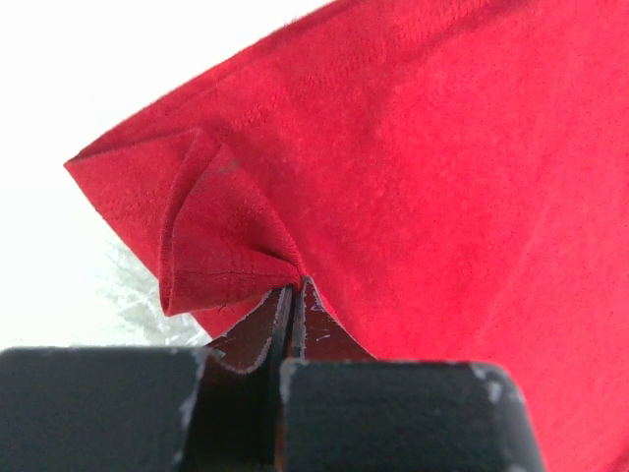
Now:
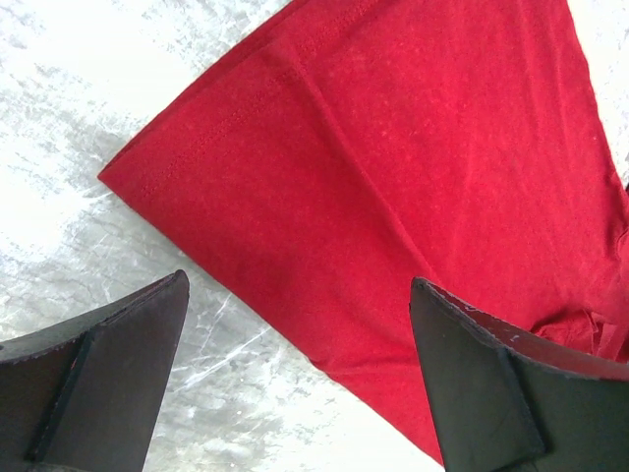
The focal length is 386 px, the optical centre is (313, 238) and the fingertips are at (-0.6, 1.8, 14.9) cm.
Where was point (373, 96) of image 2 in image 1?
[443, 127]
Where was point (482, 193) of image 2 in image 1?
[540, 263]
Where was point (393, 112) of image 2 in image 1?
[461, 151]
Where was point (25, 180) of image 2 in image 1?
out of view
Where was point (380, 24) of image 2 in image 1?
[473, 38]
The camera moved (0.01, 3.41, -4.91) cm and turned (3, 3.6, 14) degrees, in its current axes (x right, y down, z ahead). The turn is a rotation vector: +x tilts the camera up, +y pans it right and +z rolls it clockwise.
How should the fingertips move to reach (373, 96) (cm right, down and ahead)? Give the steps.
Match in image 1: (443, 127)
Lens distortion: small
Without the rotation = (443, 127) rotated by (-3, -3.6, -14) degrees = (388, 126)
Parallax in y = 126 - 96 = 30 px
Pixels from centre = 126 - 238 = -112 px
Depth = (focal length * move down - pixels from centre * move ahead) / parallax = (386 * 3.41 - (-112) * (-4.91)) / 30 = (1316.26 - 549.92) / 30 = 766.34 / 30 = 25.5 cm
Right of the camera = (x - centre x) * depth / focal length = (373 - 313) * 25.5 / 386 = 4.0 cm
Down from the camera = (y - centre y) * depth / focal length = (96 - 238) * 25.5 / 386 = -9.4 cm
From the fingertips = (right, down, depth) - fingertips = (4.0, -9.4, 25.5) - (-0.6, 1.8, 14.9) = (4.6, -11.2, 10.6) cm
Between the fingers? no
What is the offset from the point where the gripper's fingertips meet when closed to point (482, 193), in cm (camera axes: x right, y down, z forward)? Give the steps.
Match in image 1: (540, 263)
Lens distortion: small
Without the rotation = (540, 263) rotated by (-3, -3.6, -14) degrees = (511, 231)
Parallax in y = 231 - 193 = 38 px
Pixels from centre = 231 - 238 = -7 px
Depth = (focal length * move down - pixels from centre * move ahead) / parallax = (386 * 3.41 - (-7) * (-4.91)) / 38 = (1316.26 - 34.37) / 38 = 1281.89 / 38 = 33.7 cm
Right of the camera ~ 14.9 cm
Down from the camera ~ -4.0 cm
From the fingertips = (right, down, depth) - fingertips = (14.9, -4.0, 33.7) - (-0.6, 1.8, 14.9) = (15.5, -5.8, 18.8) cm
Between the fingers? no
